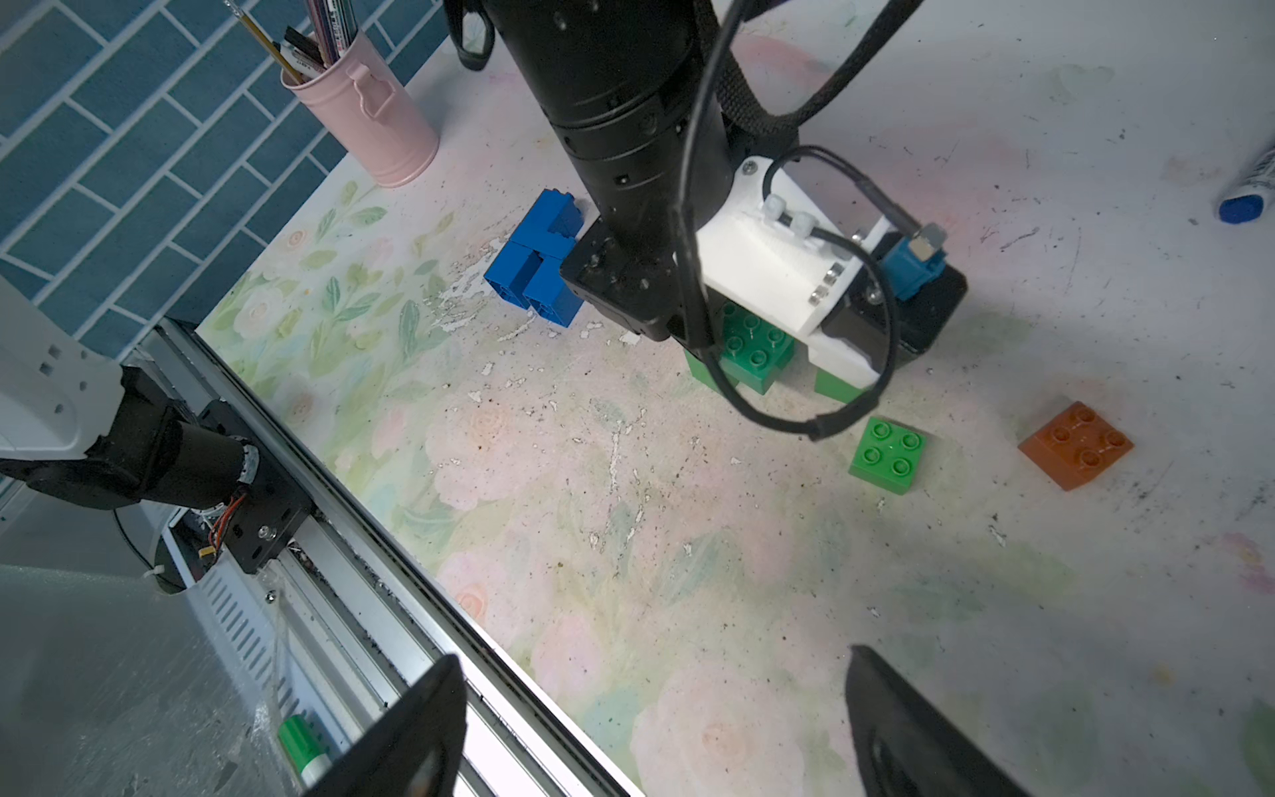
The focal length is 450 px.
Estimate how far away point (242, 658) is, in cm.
35.6
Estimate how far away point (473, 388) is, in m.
0.387
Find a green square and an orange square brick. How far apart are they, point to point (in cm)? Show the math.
Green square: pixel (887, 457), depth ≈ 26.0 cm
Orange square brick: pixel (1078, 443), depth ≈ 23.5 cm
Difference across the image ≈ 8.7 cm
Depth difference = 26.0 - 23.5 = 2.5 cm
Distance = √(difference across the image² + depth difference²) = √(8.7² + 2.5²) = 9.1 cm
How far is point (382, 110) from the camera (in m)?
0.472
